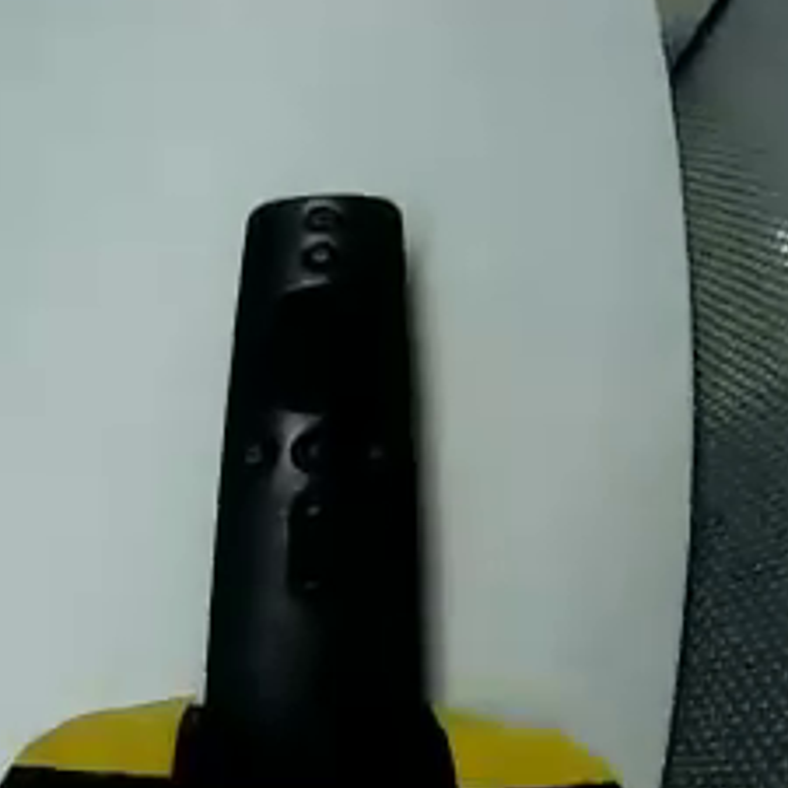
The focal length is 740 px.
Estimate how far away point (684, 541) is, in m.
0.14
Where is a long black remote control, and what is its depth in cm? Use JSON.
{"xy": [316, 751], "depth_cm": 10.0}
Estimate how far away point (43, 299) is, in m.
0.17
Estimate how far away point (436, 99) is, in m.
0.22
